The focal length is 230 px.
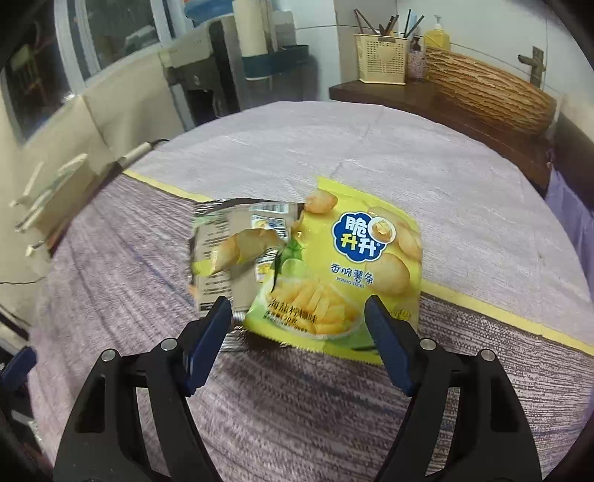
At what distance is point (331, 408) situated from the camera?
105 millimetres

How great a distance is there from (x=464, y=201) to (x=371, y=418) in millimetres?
215

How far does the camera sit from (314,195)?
16.1 centimetres

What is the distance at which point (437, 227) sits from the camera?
6.88 inches

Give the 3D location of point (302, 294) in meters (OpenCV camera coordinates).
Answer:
(0.003, 0.031, 0.127)

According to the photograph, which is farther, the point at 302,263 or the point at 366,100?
the point at 366,100

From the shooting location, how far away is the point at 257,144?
29.1cm

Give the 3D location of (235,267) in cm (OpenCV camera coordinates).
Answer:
(-4.0, 1.8, 14.2)

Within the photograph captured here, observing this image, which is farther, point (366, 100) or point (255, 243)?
point (366, 100)

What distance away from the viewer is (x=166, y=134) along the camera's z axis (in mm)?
695

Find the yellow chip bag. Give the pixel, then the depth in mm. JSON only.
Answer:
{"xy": [345, 267], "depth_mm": 139}

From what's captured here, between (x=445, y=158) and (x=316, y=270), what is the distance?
241 mm

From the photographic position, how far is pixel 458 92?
32.1cm

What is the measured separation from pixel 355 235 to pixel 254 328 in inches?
3.44

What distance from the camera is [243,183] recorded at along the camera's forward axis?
0.784ft

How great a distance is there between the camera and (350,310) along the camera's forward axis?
0.412ft

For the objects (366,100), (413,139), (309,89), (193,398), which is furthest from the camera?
(309,89)

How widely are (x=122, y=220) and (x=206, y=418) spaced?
0.855 ft
